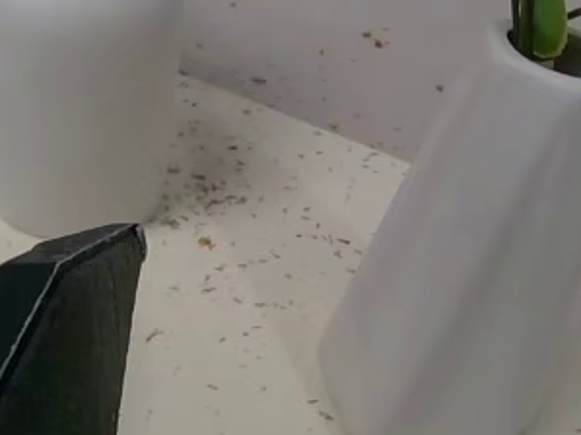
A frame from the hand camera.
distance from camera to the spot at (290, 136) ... 39.2 cm
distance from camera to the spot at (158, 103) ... 28.7 cm
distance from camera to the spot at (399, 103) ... 44.4 cm
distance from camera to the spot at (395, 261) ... 22.2 cm
